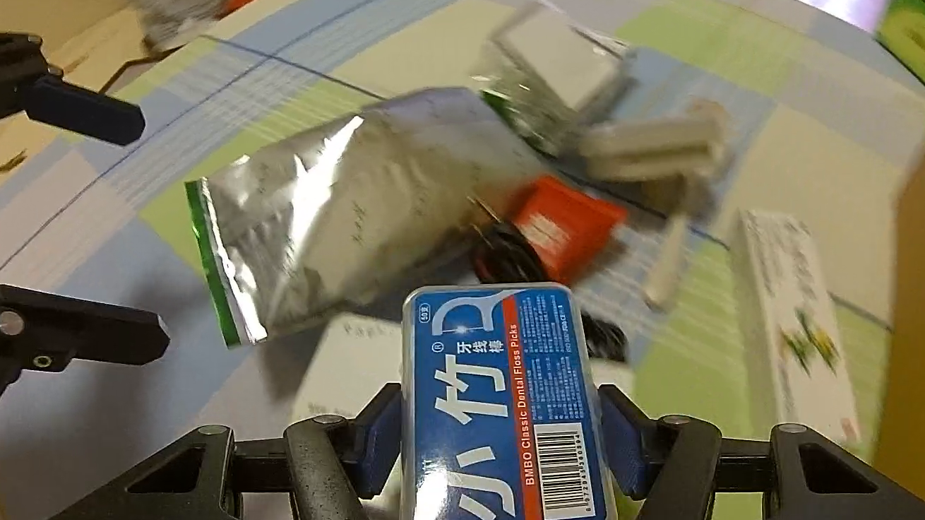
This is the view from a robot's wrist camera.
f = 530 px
Need depth of the small red packet at pixel (567,225) from the camera. Answer in a sentence.
Answer:
From the viewpoint of this photo, the small red packet at pixel (567,225) is 9.4 inches away.
Give the 3D distance separating the white box at pixel (791,333) and the silver foil pouch at pixel (316,225). Answer in a sentence.
Answer:
The distance of the white box at pixel (791,333) from the silver foil pouch at pixel (316,225) is about 7.9 inches.
How wide is the small red packet at pixel (567,225) from the gripper's point of view? Answer in a sentence.
Answer:
The small red packet at pixel (567,225) is approximately 1.6 inches in width.
